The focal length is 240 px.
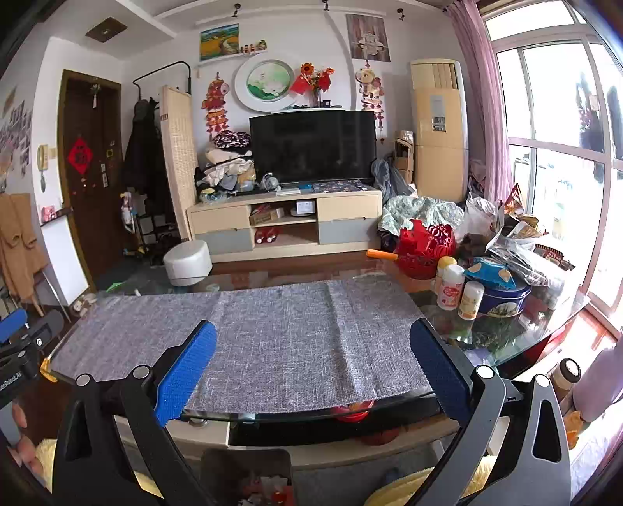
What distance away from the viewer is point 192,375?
8.4cm

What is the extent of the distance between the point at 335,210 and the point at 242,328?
1.333 m

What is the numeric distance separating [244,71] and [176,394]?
2442 mm

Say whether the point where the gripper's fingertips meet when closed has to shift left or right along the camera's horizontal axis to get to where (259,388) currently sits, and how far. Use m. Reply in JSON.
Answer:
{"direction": "left", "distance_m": 0.090}

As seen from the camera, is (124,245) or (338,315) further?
(124,245)

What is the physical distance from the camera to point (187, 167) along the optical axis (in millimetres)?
1659

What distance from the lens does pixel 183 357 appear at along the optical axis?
79 millimetres

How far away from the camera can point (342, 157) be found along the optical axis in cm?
194.1

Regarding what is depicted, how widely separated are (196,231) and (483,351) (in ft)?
6.110

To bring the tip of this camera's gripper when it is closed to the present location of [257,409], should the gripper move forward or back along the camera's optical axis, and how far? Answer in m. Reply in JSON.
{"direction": "forward", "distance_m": 0.191}

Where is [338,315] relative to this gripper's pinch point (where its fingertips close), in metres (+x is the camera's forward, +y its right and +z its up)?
(0.411, 0.063, -0.100)

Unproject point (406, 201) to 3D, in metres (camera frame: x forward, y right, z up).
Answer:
(1.737, 0.743, 0.431)

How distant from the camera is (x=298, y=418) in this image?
0.309 m

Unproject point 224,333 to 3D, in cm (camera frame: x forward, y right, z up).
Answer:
(50.0, -19.6, -17.6)

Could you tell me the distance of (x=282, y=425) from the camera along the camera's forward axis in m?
0.441

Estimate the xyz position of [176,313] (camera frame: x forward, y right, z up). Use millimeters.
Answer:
(566, -365, -157)

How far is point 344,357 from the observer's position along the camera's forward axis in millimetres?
416

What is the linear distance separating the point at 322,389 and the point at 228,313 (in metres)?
0.322

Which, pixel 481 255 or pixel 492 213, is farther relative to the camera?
pixel 492 213

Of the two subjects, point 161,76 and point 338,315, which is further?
point 161,76

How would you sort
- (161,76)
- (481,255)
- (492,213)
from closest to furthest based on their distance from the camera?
(481,255) → (492,213) → (161,76)

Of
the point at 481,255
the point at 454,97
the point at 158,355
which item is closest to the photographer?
the point at 158,355

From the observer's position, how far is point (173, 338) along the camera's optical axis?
479mm

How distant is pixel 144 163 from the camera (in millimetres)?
1716

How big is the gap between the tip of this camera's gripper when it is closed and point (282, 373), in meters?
0.321

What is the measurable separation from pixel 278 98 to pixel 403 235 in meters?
1.859

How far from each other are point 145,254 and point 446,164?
2891mm
